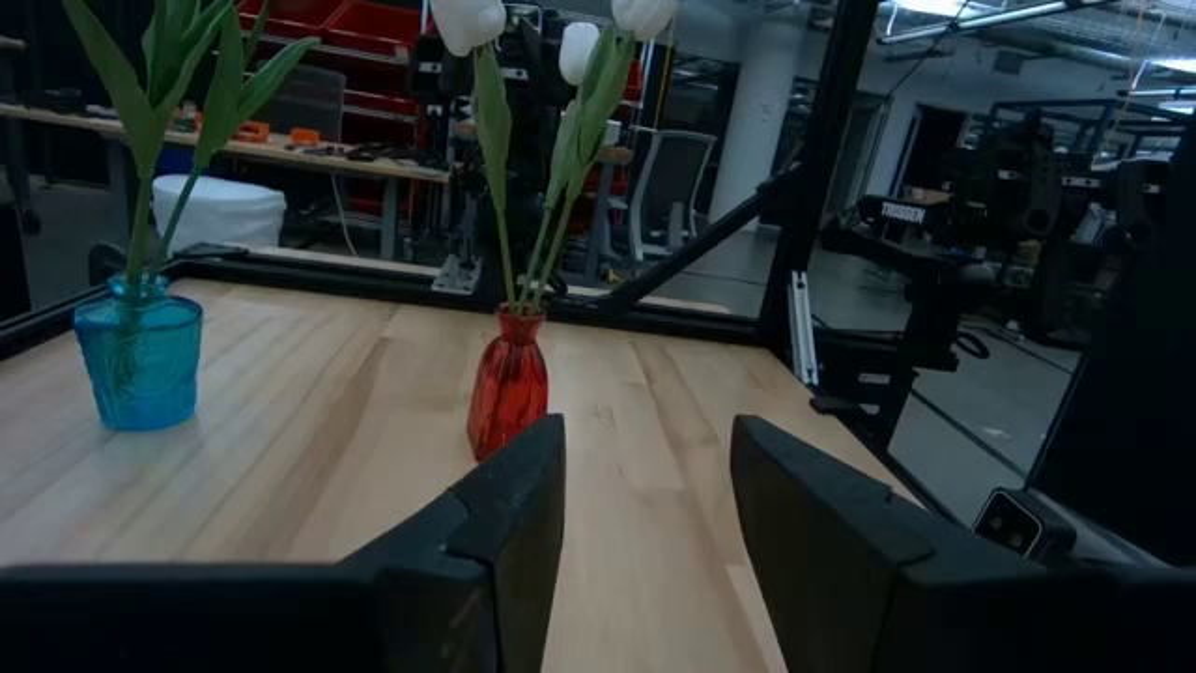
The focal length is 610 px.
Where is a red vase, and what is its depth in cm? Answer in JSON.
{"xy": [509, 404], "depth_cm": 43.3}
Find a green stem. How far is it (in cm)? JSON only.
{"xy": [197, 169], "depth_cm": 39.0}
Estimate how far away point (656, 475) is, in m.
0.462
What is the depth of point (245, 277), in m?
0.707
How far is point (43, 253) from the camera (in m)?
2.843
